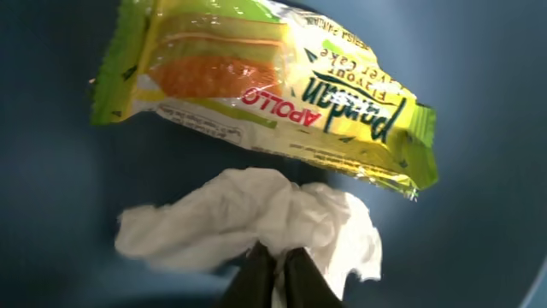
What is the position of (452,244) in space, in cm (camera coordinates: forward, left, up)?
(10.6, -6.8, -3.4)

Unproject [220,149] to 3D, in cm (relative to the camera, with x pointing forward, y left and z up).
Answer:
(11.5, 2.3, 0.2)

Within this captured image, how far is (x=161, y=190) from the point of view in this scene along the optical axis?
114mm

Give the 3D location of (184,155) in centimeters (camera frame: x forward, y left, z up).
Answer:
(11.3, 3.7, 0.0)

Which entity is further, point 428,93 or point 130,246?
point 428,93

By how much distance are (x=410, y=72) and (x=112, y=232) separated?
0.14 meters

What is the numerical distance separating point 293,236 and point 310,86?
2.26 inches

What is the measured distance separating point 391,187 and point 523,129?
48 mm

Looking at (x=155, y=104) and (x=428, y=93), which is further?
(x=428, y=93)

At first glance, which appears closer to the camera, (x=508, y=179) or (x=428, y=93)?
(x=508, y=179)

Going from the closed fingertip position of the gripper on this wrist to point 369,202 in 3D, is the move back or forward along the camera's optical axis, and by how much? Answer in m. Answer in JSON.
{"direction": "forward", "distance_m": 0.030}

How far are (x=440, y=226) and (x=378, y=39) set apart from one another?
0.268 feet

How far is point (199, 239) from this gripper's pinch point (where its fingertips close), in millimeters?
27

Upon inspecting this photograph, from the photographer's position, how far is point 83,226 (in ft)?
0.34

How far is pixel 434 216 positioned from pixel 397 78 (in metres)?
0.06

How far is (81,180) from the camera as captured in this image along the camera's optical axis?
10.3cm

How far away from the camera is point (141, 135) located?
112 mm

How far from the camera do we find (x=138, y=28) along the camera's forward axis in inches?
3.27

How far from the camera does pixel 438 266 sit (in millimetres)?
106

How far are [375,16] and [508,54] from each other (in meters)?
0.05

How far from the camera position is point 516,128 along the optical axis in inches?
3.80

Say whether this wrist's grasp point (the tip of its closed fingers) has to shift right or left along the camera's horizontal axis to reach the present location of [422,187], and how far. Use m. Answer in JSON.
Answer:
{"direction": "right", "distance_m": 0.058}

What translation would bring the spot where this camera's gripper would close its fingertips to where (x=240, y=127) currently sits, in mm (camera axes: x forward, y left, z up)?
(14, 13, 45)

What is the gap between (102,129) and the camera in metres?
0.11

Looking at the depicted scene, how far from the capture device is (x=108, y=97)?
8.7cm
